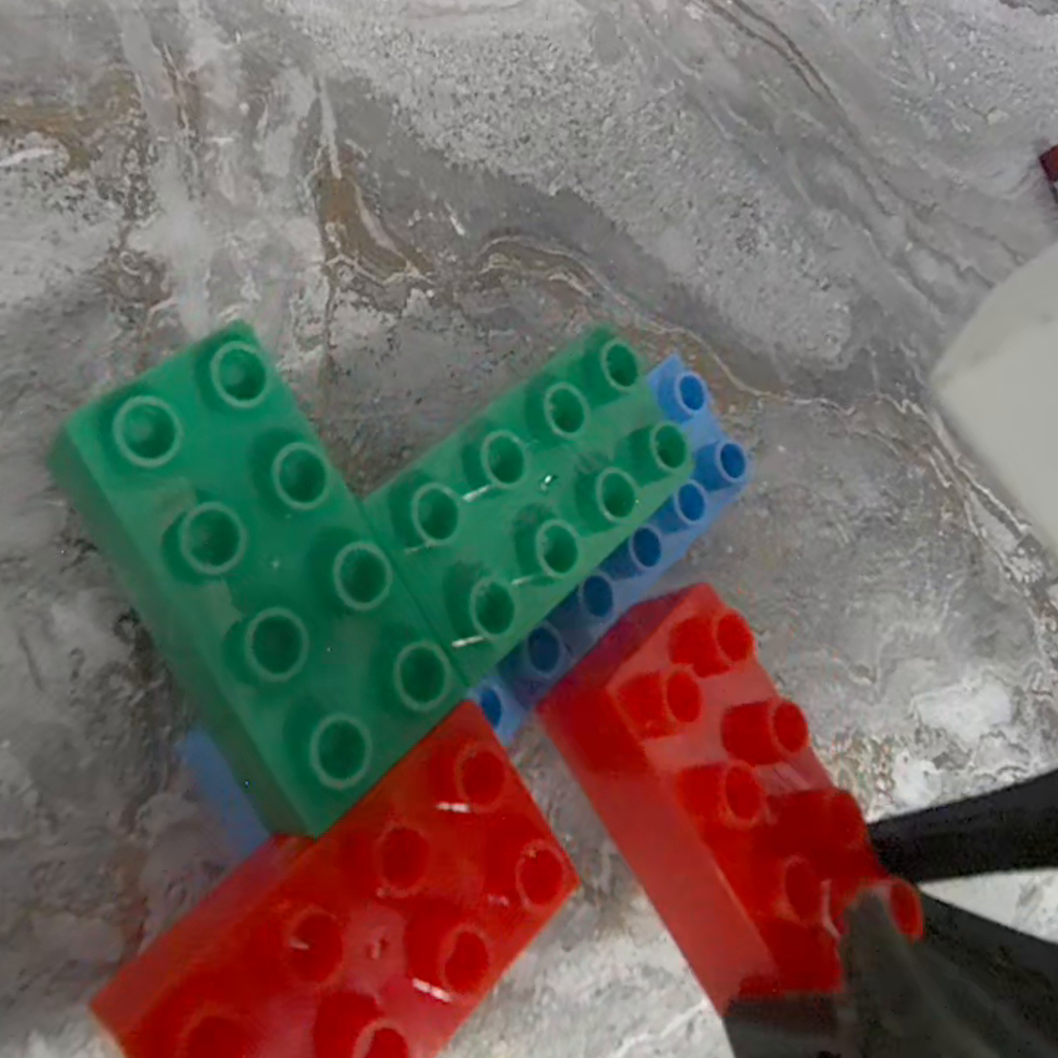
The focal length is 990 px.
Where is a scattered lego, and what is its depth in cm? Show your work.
Pixel: (678, 729)
Edges: (630, 865), (811, 750)
Apparent span = sqrt((811 - 630)^2 + (865 - 750)^2) = 214 px
Physical span ≈ 3.5 cm
Depth = focal length * physical span / apparent span = 990 * 3.5 / 214 = 16.2 cm
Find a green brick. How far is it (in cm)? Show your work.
Pixel: (227, 520)
Edges: (138, 379), (381, 775)
Apparent span = sqrt((381 - 138)^2 + (775 - 379)^2) = 465 px
Physical span ≈ 6.1 cm
Depth = focal length * physical span / apparent span = 990 * 6.1 / 465 = 13.0 cm
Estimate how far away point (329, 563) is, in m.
0.14
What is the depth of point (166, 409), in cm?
13.5
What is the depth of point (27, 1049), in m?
0.14
